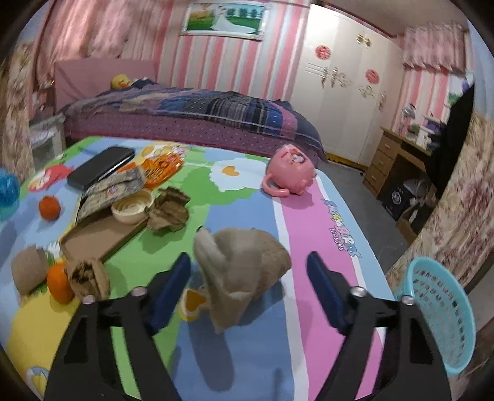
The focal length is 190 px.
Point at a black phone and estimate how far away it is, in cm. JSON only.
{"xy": [114, 158], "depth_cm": 30.4}
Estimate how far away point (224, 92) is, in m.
2.256
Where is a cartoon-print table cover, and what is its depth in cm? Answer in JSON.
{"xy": [282, 350], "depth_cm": 12.5}
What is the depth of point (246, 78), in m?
2.460
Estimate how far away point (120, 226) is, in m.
0.195
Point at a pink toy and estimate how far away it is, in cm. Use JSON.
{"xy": [290, 169], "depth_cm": 31.1}
